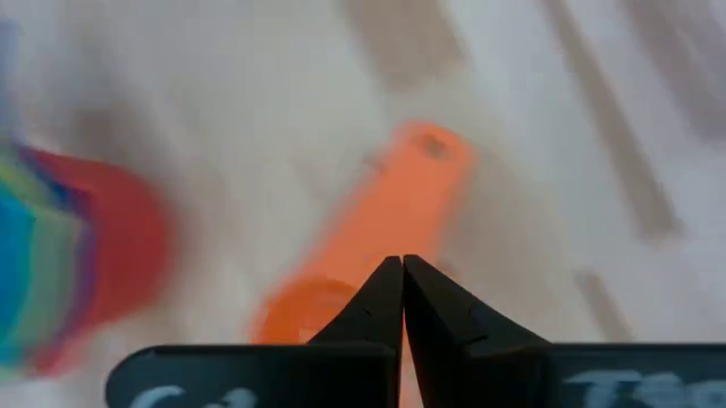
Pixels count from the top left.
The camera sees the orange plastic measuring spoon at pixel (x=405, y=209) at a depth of 157 millimetres.
